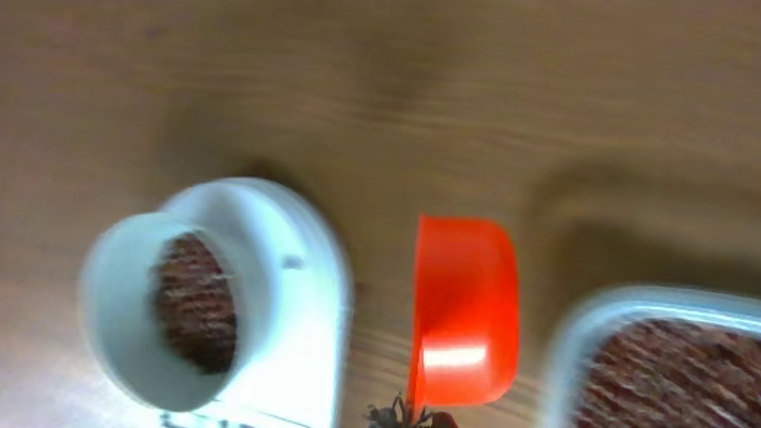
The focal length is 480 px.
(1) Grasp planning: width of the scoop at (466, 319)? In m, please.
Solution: 0.027
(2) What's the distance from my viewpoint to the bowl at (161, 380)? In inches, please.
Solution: 11.9
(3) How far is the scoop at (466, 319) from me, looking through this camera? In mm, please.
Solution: 119
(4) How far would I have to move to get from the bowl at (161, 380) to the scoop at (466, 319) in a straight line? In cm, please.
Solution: 26.3
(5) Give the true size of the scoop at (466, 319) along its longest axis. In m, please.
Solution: 0.051
